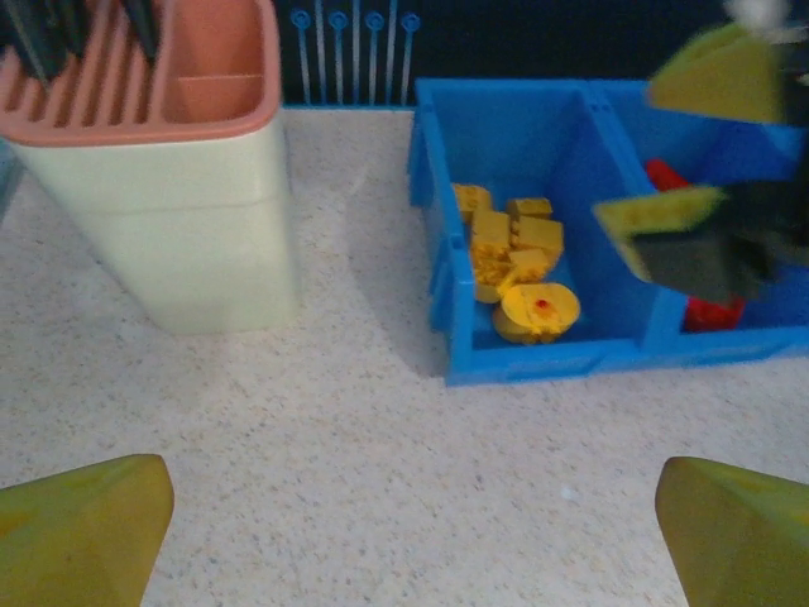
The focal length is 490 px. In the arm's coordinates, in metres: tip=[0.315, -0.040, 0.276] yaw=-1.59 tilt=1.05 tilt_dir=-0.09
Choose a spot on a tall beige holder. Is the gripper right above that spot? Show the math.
Tall beige holder: at (161, 157)
Going straight down, the gripper lands at: (365, 578)
Error right in the image: about -0.113 m
Error up in the image: about 0.162 m
Image right, in the arm's axes = (cos(yaw), sin(yaw)) = (cos(-1.59), sin(-1.59)) = (-0.019, -1.000)
Image up, in the arm's axes = (-sin(yaw), cos(yaw)) = (1.000, -0.019)
Move = error right * image right + error up * image up = -0.113 * (-0.019, -1.000) + 0.162 * (1.000, -0.019) = (0.164, 0.110) m
New position = tip + move = (0.315, -0.040) + (0.164, 0.110) = (0.479, 0.070) m
Length of the move = sqrt(0.164^2 + 0.110^2) = 0.197 m
Lined up (within 0.02 m)? 0.197 >= 0.02, so no
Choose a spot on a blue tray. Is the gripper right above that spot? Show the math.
Blue tray: at (571, 142)
Going straight down, the gripper lands at: (365, 578)
Error right in the image: about 0.158 m
Error up in the image: about 0.329 m
Image right, in the arm's axes = (cos(yaw), sin(yaw)) = (cos(-1.59), sin(-1.59)) = (-0.019, -1.000)
Image up, in the arm's axes = (-sin(yaw), cos(yaw)) = (1.000, -0.019)
Move = error right * image right + error up * image up = 0.158 * (-0.019, -1.000) + 0.329 * (1.000, -0.019) = (0.326, -0.164) m
New position = tip + move = (0.315, -0.040) + (0.326, -0.164) = (0.641, -0.204) m
Length of the move = sqrt(0.326^2 + (-0.164)^2) = 0.365 m
Lined up (within 0.02 m)? 0.365 >= 0.02, so no
